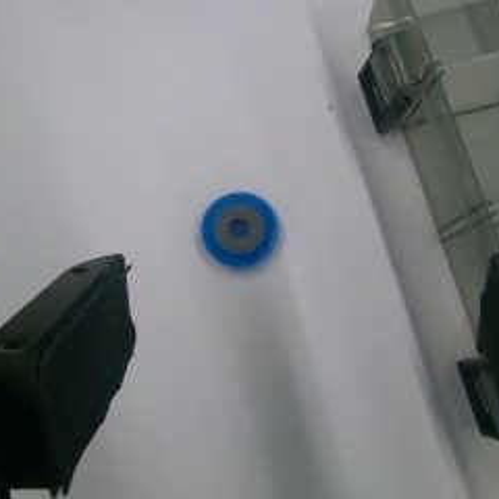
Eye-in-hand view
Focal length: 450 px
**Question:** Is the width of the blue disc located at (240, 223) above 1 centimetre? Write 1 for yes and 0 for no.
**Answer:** 1

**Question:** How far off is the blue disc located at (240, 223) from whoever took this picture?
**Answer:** Depth: 17.1 centimetres.

